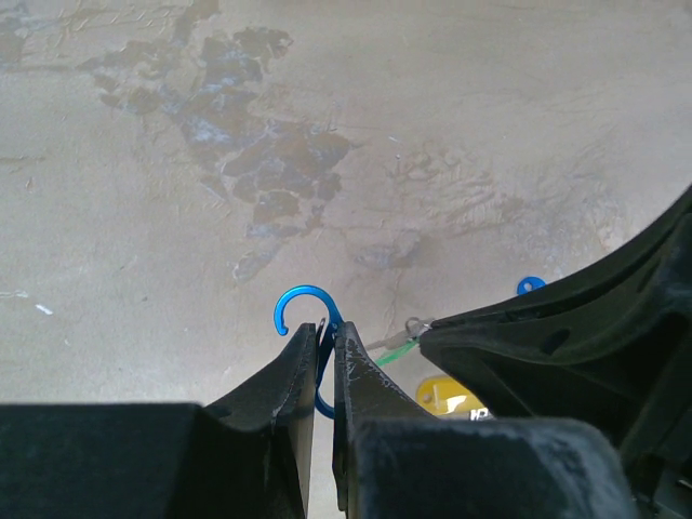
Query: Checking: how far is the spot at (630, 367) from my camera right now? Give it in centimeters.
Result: 8.7cm from the camera.
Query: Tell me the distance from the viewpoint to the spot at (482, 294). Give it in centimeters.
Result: Approximately 27.8cm.
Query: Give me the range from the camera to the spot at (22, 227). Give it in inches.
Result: 9.4in.
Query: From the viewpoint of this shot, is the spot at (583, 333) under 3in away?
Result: Nope
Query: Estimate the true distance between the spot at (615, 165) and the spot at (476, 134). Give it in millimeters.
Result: Looks like 112mm.
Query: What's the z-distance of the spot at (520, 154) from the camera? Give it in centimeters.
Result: 30.0cm.
